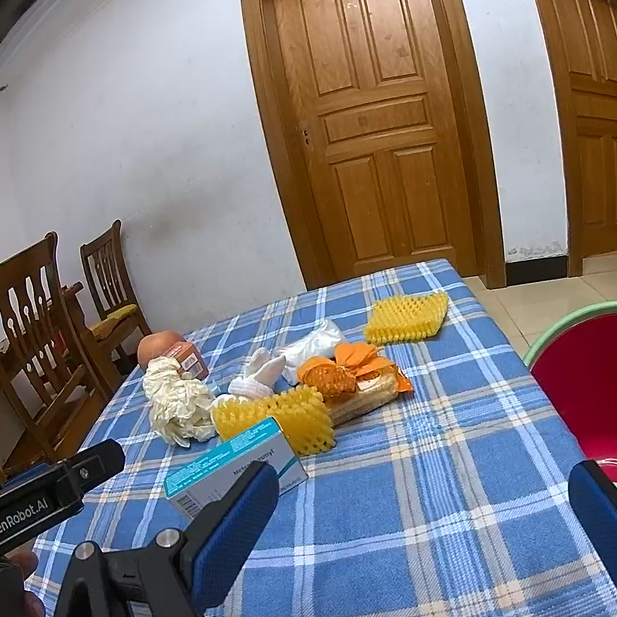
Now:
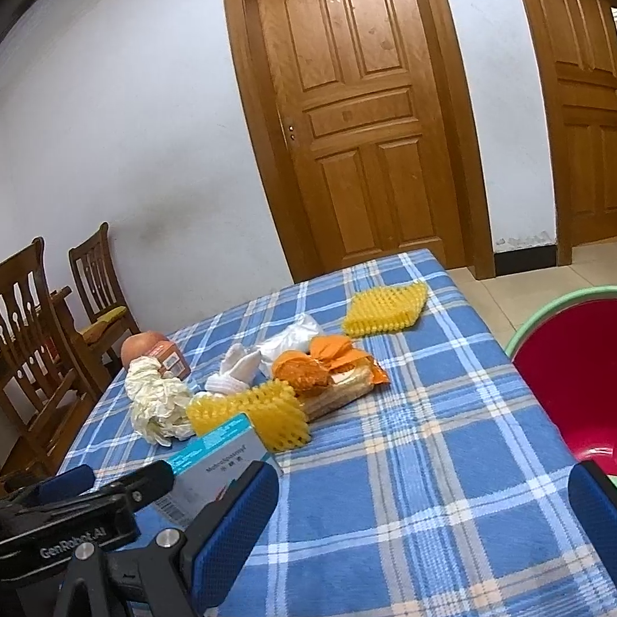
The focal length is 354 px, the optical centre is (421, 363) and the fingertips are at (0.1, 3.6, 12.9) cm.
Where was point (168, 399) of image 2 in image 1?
[190, 400]
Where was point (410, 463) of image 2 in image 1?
[435, 469]
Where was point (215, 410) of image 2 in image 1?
[242, 413]
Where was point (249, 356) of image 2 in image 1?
[274, 361]
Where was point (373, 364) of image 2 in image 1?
[398, 373]
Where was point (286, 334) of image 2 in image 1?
[309, 339]
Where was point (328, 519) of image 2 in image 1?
[354, 522]
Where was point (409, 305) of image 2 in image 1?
[431, 314]
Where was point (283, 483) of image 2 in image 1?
[308, 487]
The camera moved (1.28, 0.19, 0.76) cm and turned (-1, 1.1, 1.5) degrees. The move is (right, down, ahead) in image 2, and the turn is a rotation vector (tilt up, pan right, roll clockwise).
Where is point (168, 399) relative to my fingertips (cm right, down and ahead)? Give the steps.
Match in image 1: (190, 400)
Lens distortion: too large to triangulate
Depth ≈ 23.9 cm
Right of the camera ≈ -21.2 cm
Down from the camera ≈ 2.9 cm
Offset = (right, down, depth) - fingertips = (-21.2, 2.9, 23.9) - (0.1, 3.6, 12.9) = (-21.3, -0.7, 11.0) cm
Is that point where the fingertips would close? no
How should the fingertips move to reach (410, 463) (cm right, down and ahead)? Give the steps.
Match in image 1: (435, 469)
Lens distortion: small
Without the rotation = (435, 469) rotated by (1, -1.1, -1.5) degrees = (431, 462)
Shift in x = 431 - 410 = 21 px
Pixels from centre = 431 - 421 = 10 px
Depth = (focal length × move right - pixels from centre × move ahead) / shift = (354 × 1.28 - 10 × 0.76) / 21 = (453.12 - 7.6) / 21 = 445.52 / 21 = 21.2 cm
Right of the camera = (x - centre x) × depth / focal length = (410 - 421) × 21.2 / 354 = -0.7 cm
Down from the camera = (y - centre y) × depth / focal length = (463 - 363) × 21.2 / 354 = 6.0 cm
Offset = (right, down, depth) - fingertips = (-0.7, 6.0, 21.2) - (0.1, 3.6, 12.9) = (-0.8, 2.4, 8.3) cm
Is that point where the fingertips would close? no
